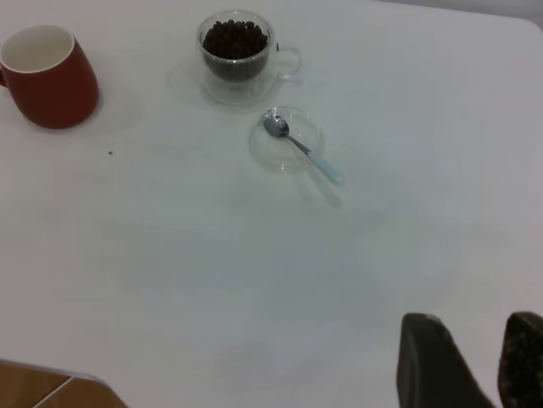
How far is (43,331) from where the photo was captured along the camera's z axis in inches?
18.59

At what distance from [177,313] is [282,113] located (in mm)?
268

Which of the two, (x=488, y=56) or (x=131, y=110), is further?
(x=488, y=56)

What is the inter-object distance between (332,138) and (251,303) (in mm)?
219

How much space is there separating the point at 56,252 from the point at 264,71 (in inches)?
12.79

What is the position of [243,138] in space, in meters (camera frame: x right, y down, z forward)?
(-0.027, -0.081, 0.592)

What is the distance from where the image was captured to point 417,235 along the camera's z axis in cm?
53.0

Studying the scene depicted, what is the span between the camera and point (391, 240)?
1.727ft

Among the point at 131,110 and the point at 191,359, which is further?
the point at 131,110

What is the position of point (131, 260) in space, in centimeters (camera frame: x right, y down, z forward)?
(-13.4, 5.0, 51.0)

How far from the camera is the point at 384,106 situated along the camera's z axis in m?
0.620

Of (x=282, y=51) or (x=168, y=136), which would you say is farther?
(x=282, y=51)

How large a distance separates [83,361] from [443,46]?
56.4cm

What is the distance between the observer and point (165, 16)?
69.6cm

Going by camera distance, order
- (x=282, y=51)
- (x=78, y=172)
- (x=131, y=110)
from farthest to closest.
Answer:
1. (x=282, y=51)
2. (x=131, y=110)
3. (x=78, y=172)

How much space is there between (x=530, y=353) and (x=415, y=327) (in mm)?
27

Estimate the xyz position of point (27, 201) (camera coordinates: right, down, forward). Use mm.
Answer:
(-250, -8, 543)

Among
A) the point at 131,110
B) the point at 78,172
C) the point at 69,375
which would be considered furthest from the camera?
the point at 131,110

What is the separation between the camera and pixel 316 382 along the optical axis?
453 millimetres

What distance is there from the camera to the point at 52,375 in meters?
0.455

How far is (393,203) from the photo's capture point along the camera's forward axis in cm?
54.9

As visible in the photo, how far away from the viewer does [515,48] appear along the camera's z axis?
2.216 ft

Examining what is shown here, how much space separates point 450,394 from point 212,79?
0.592 metres
